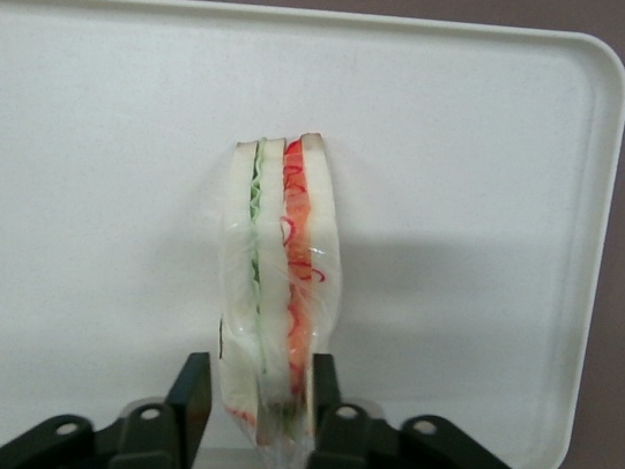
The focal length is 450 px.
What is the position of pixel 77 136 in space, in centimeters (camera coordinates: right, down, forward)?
(-12.4, -5.2, 23.1)

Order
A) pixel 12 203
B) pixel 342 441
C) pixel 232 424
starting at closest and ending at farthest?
1. pixel 342 441
2. pixel 12 203
3. pixel 232 424

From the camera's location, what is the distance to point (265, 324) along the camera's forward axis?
172mm

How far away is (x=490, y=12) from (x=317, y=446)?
23.6cm

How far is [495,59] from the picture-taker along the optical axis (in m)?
0.244

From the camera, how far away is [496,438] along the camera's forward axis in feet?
0.925

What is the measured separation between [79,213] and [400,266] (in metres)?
0.180

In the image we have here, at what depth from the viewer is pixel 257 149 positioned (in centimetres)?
21.7

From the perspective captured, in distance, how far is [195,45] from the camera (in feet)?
0.751

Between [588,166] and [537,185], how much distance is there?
3.1 centimetres

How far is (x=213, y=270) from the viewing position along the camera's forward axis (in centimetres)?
24.8

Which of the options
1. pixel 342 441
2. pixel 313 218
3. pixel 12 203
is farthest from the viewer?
pixel 12 203

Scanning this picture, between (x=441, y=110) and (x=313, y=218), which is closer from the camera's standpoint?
(x=313, y=218)

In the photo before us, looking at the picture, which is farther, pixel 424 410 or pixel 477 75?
pixel 424 410

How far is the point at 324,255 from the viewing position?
177mm

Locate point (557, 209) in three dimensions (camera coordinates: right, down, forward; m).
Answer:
(0.141, -0.014, 0.261)

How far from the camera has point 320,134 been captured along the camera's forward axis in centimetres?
24.1

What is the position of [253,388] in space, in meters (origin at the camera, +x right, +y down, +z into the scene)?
(-0.023, 0.059, 0.170)

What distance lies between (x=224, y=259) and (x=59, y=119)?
5.09 inches

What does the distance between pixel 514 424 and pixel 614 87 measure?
0.675ft

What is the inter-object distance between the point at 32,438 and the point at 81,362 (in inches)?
6.44

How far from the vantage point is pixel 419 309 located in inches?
10.38
